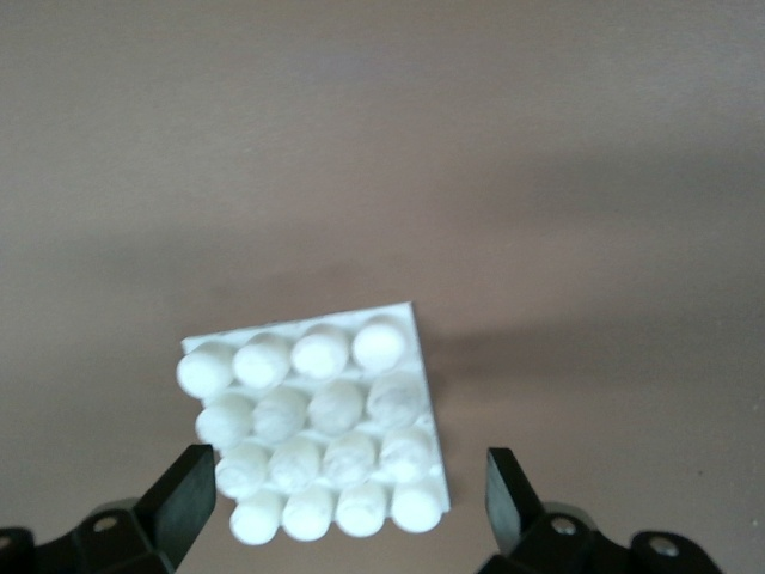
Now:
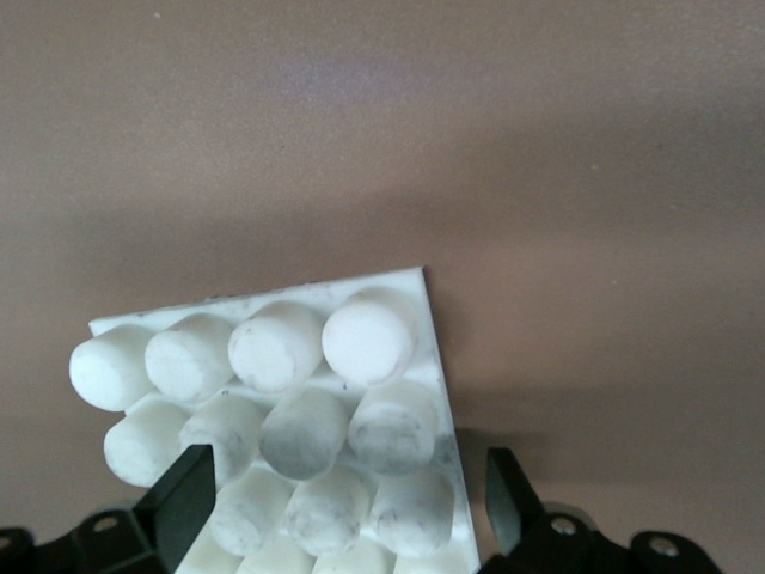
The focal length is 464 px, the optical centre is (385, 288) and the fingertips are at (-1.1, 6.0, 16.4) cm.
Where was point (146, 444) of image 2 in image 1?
[229, 419]
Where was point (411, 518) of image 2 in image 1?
[406, 456]
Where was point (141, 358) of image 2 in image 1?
[230, 362]
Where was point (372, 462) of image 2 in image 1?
[381, 421]
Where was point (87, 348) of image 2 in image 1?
[192, 357]
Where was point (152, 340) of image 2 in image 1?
[240, 350]
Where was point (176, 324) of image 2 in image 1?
[251, 340]
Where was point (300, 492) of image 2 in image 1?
[334, 445]
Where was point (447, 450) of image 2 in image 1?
[427, 414]
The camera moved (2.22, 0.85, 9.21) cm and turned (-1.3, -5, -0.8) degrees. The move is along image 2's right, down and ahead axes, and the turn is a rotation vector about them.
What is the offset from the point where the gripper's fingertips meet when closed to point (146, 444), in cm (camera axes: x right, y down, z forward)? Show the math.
Same point in image 1: (229, 419)
Lens distortion: small
Corrected for the turn = (229, 419) rotated by (1.3, 5, 0.8) degrees = (272, 403)
Disparity in x = 272 - 146 = 126 px
Pixels from centre = 272 - 385 = -113 px
Depth = (focal length * move right - pixels from centre * move ahead) / disparity = (464 * 2.22 - (-113) * 9.21) / 126 = (1030.08 - (-1040.73)) / 126 = 2070.81 / 126 = 16.4 cm
Right of the camera = (x - centre x) * depth / focal length = (146 - 385) * 16.4 / 464 = -8.4 cm
Down from the camera = (y - centre y) * depth / focal length = (444 - 288) * 16.4 / 464 = 5.5 cm
From the fingertips = (right, down, depth) - fingertips = (-8.4, 5.5, 16.4) - (-1.1, 6.0, 16.4) = (-7.3, -0.5, 0.0) cm
Between the fingers? no
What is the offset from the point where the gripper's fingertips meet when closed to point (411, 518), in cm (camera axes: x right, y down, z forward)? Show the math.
Same point in image 1: (406, 456)
Lens distortion: small
Corrected for the turn = (406, 456) rotated by (1.3, 5, 0.8) degrees = (444, 446)
Disparity in y = 446 - 518 = -72 px
Pixels from centre = 446 - 288 = 158 px
Depth = (focal length * move down - pixels from centre * move ahead) / disparity = (464 * 0.85 - 158 * 9.21) / (-72) = (394.4 - 1455.18) / (-72) = -1060.78 / (-72) = 14.7 cm
Right of the camera = (x - centre x) * depth / focal length = (411 - 385) * 14.7 / 464 = 0.8 cm
Down from the camera = (y - centre y) * depth / focal length = (518 - 288) * 14.7 / 464 = 7.3 cm
From the fingertips = (right, down, depth) - fingertips = (0.8, 7.3, 14.7) - (-1.1, 6.0, 16.4) = (1.9, 1.3, -1.7) cm
Between the fingers? maybe
